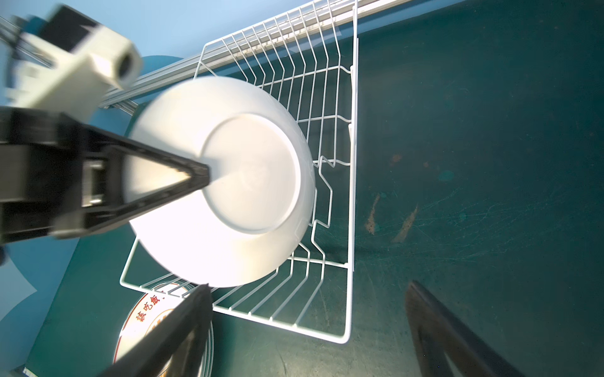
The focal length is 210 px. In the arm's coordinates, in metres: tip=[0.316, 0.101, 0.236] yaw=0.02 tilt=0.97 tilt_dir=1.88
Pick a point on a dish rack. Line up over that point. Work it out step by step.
Dish rack: at (300, 35)
Where the gripper would land: (366, 284)
Gap right in the image ≈ -0.060 m
Gap up in the image ≈ 0.412 m
Image right, in the arm's axes = (cos(yaw), sin(yaw)) = (cos(0.02), sin(0.02)) = (1.000, 0.020)
Image up, in the arm's axes = (-sin(yaw), cos(yaw)) = (-0.020, 1.000)
Move = gap right × image right + gap up × image up = -0.060 × (1.000, 0.020) + 0.412 × (-0.020, 1.000) = (-0.068, 0.411) m
Goal = tip + move = (0.316, 0.101) + (-0.068, 0.411) = (0.248, 0.512) m
Distance to move = √((-0.068)² + 0.411²) = 0.417 m
Lined up already (within 0.02 m)? 0.417 ≥ 0.02, so no
